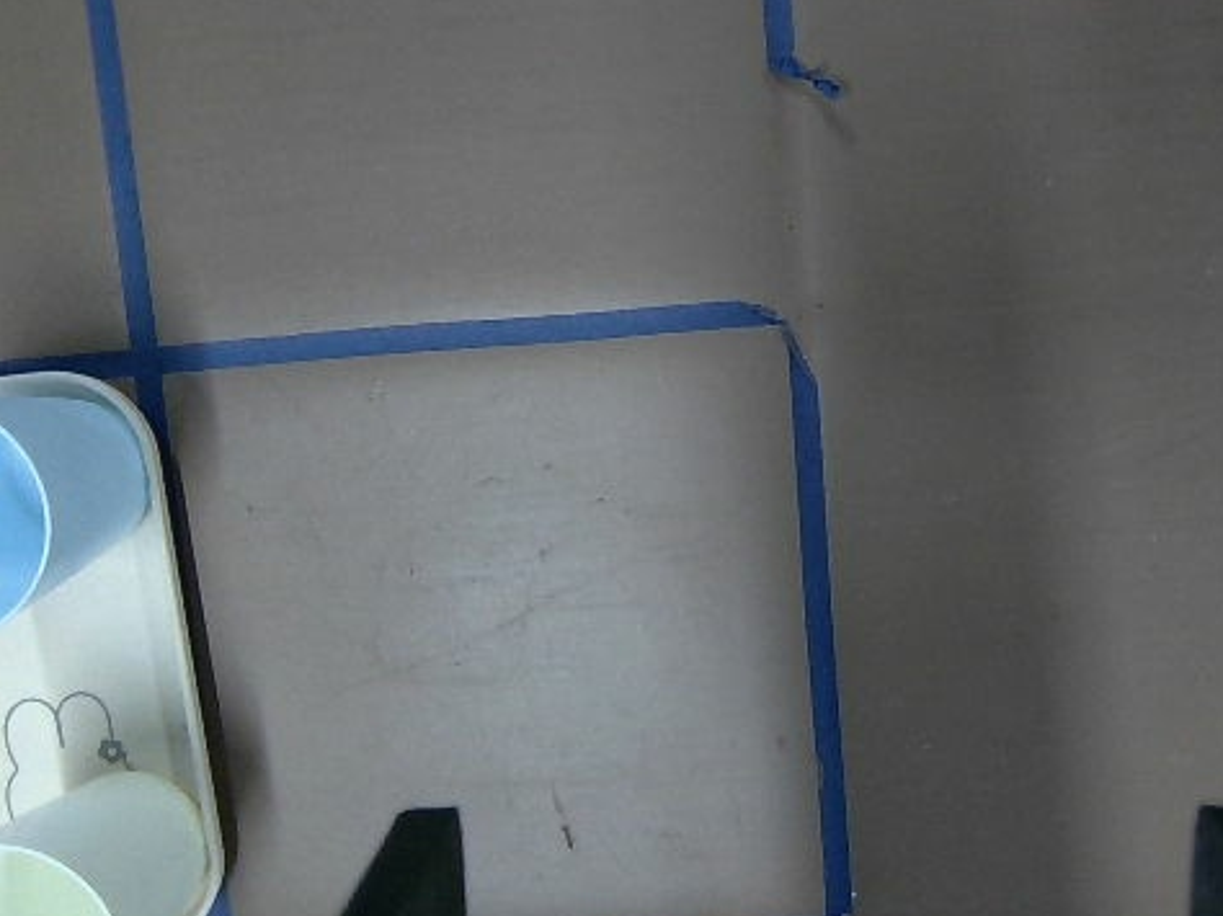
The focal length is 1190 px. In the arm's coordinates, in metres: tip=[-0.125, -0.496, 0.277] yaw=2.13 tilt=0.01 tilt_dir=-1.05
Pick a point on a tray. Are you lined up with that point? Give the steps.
Tray: pixel (65, 695)
Going straight down, the gripper lands at: (792, 477)
Offset right in the image ≈ -0.276 m
Offset up in the image ≈ -0.082 m
Image right, in the arm's axes = (cos(yaw), sin(yaw)) = (cos(2.13), sin(2.13)) = (-0.531, 0.848)
Image up, in the arm's axes = (-sin(yaw), cos(yaw)) = (-0.848, -0.531)
Move = offset right × image right + offset up × image up = -0.276 × (-0.531, 0.848) + (-0.082) × (-0.848, -0.531) = (0.216, -0.191) m
Target = tip + move = (-0.125, -0.496) + (0.216, -0.191) = (0.091, -0.687) m
Length of the move = √(0.216² + (-0.191)²) = 0.288 m
Lined up (within 0.02 m)? 0.288 ≥ 0.02, so no
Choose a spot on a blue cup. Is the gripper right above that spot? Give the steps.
Blue cup: pixel (9, 494)
Going straight down, the gripper lands at: (792, 477)
Offset right in the image ≈ -0.285 m
Offset up in the image ≈ -0.001 m
Image right, in the arm's axes = (cos(yaw), sin(yaw)) = (cos(2.13), sin(2.13)) = (-0.531, 0.848)
Image up, in the arm's axes = (-sin(yaw), cos(yaw)) = (-0.848, -0.531)
Move = offset right × image right + offset up × image up = -0.285 × (-0.531, 0.848) + (-0.001) × (-0.848, -0.531) = (0.152, -0.241) m
Target = tip + move = (-0.125, -0.496) + (0.152, -0.241) = (0.027, -0.737) m
Length of the move = √(0.152² + (-0.241)²) = 0.285 m
Lined up (within 0.02 m)? 0.285 ≥ 0.02, so no
